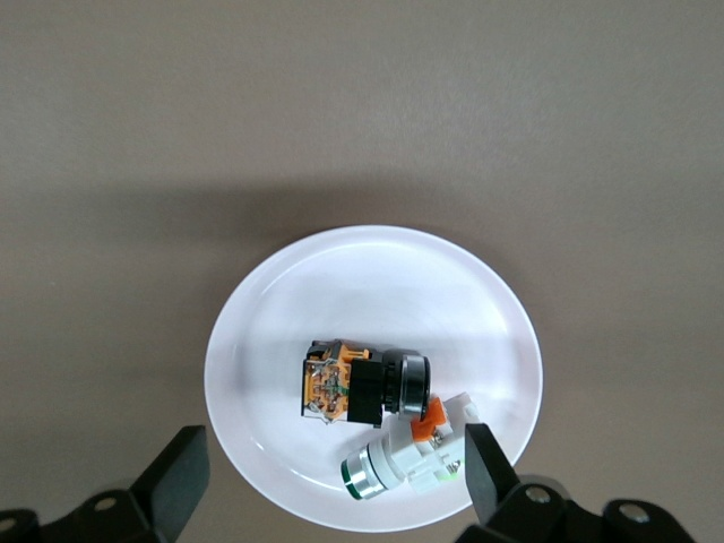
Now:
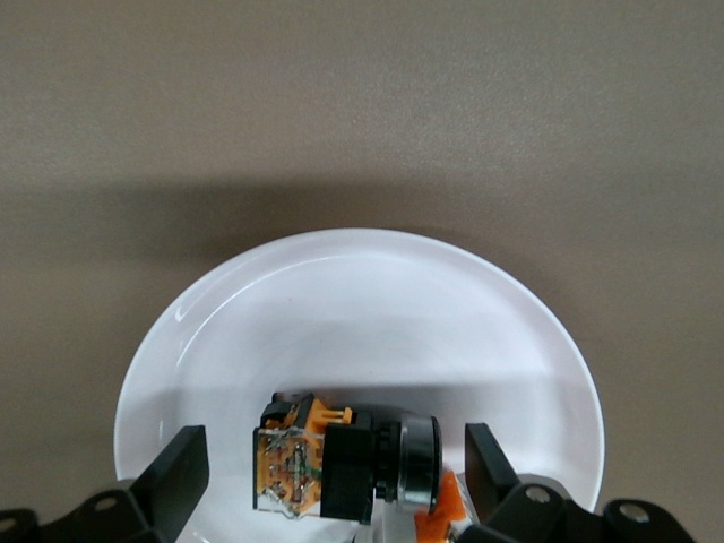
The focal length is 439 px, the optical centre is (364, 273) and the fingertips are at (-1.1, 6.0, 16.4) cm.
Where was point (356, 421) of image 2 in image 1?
[371, 357]
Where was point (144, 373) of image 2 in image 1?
[224, 326]
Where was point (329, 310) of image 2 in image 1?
[353, 281]
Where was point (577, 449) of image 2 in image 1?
[525, 381]
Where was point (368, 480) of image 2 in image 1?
[380, 396]
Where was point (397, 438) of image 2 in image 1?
[400, 369]
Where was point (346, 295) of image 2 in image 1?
[365, 271]
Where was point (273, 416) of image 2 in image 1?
[314, 354]
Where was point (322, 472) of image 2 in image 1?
[349, 390]
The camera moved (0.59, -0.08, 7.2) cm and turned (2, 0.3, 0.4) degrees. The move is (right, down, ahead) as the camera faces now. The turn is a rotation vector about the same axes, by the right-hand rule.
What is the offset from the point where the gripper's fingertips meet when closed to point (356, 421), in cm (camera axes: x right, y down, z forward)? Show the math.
Match in image 1: (371, 357)
Lens distortion: small
With the camera's turn undone = (371, 357) rotated by (-2, -0.3, -0.4) degrees = (369, 373)
Shift in y = 373 - 421 = -48 px
Pixels from centre = 373 - 273 = 100 px
Depth = (focal length * move down - pixels from centre * move ahead) / shift = (439 * (-0.08) - 100 * 7.2) / (-48) = (-35.12 - 720) / (-48) = -755.12 / (-48) = 15.7 cm
Right of the camera = (x - centre x) * depth / focal length = (356 - 364) * 15.7 / 439 = -0.3 cm
Down from the camera = (y - centre y) * depth / focal length = (421 - 273) * 15.7 / 439 = 5.3 cm
Offset = (right, down, depth) - fingertips = (-0.3, 5.3, 15.7) - (-1.1, 6.0, 16.4) = (0.8, -0.7, -0.7) cm
Between the fingers? yes
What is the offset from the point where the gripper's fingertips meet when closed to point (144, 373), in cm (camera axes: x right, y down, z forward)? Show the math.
Match in image 1: (224, 326)
Lens distortion: small
With the camera's turn undone = (224, 326) rotated by (-2, -0.3, -0.4) degrees = (221, 343)
Shift in x = 221 - 144 = 77 px
Pixels from centre = 221 - 364 = -143 px
Depth = (focal length * move right - pixels from centre * move ahead) / shift = (439 * 0.59 - (-143) * 7.2) / 77 = (259.01 - (-1029.6)) / 77 = 1288.61 / 77 = 16.7 cm
Right of the camera = (x - centre x) * depth / focal length = (144 - 364) * 16.7 / 439 = -8.4 cm
Down from the camera = (y - centre y) * depth / focal length = (373 - 273) * 16.7 / 439 = 3.8 cm
Offset = (right, down, depth) - fingertips = (-8.4, 3.8, 16.7) - (-1.1, 6.0, 16.4) = (-7.3, -2.2, 0.3) cm
Between the fingers? no
